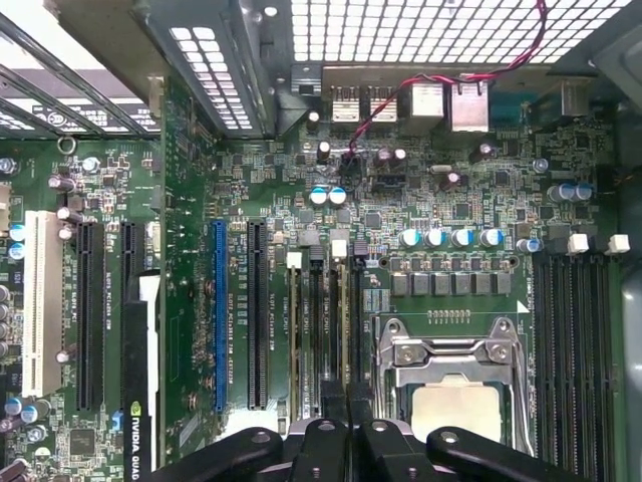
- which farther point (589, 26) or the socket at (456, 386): socket at (456, 386)
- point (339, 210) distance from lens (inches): 7.9
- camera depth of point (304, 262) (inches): 7.7
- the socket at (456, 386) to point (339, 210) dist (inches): 4.1
